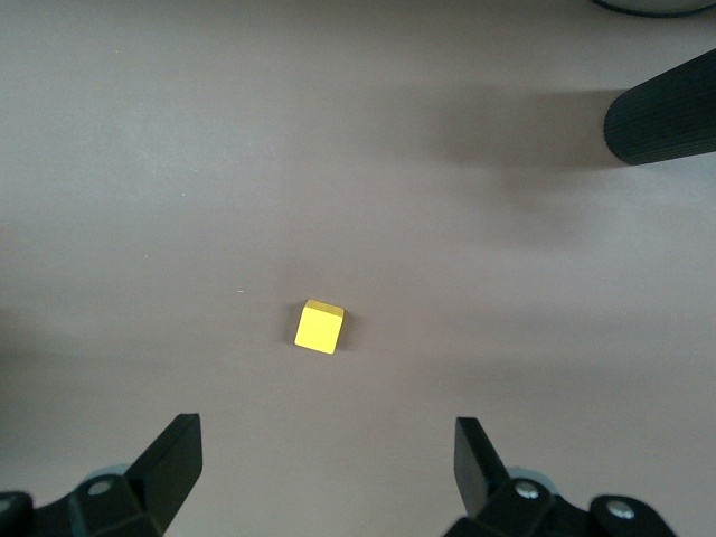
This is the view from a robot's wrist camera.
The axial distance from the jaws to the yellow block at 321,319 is 361 millimeters.
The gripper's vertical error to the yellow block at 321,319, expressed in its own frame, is 42 millimeters down.
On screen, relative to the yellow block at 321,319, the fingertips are lower.
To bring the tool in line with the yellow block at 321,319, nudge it left.
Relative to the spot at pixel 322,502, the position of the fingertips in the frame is higher.
